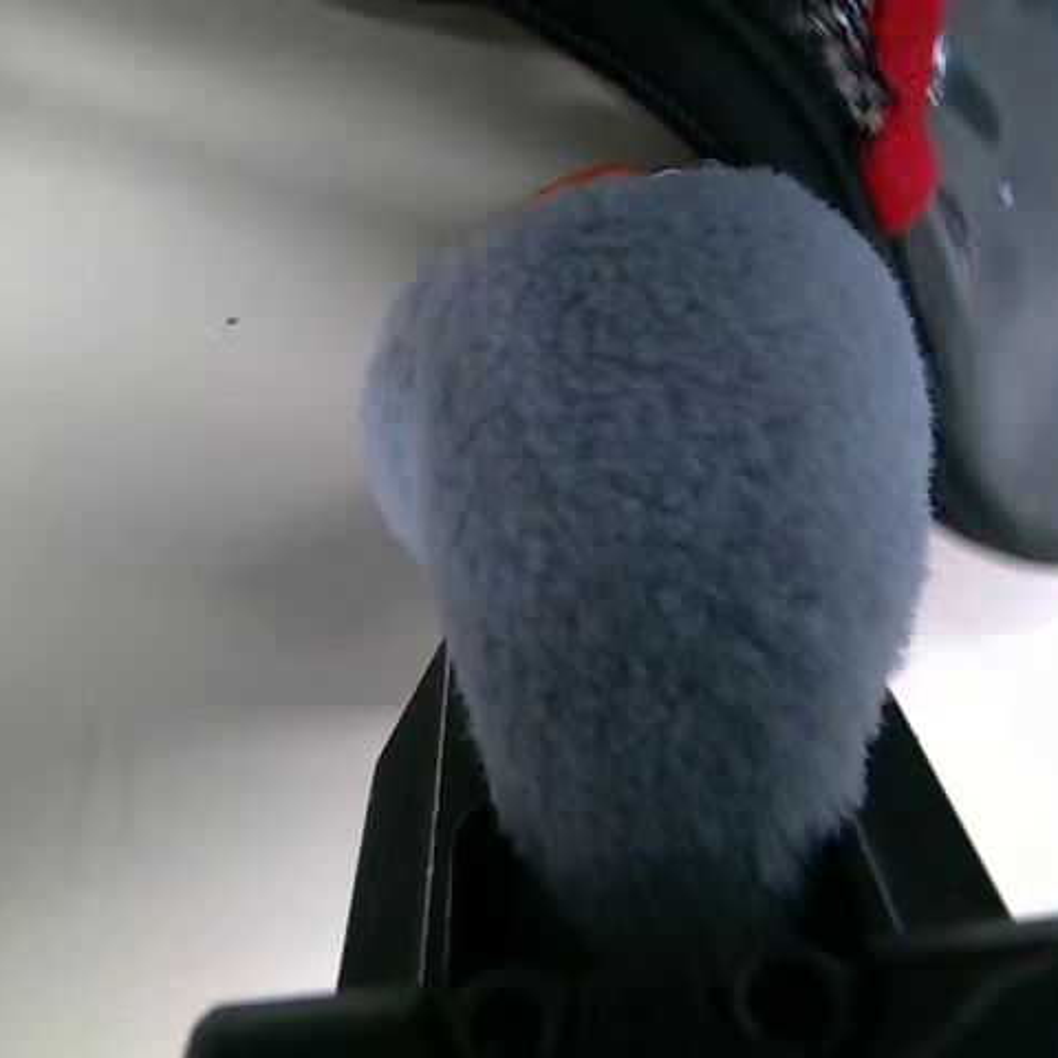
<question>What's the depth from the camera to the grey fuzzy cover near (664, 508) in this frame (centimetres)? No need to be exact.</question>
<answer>Around 5 cm.</answer>
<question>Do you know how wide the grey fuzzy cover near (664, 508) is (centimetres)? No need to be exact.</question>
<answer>My estimate is 4 cm.</answer>
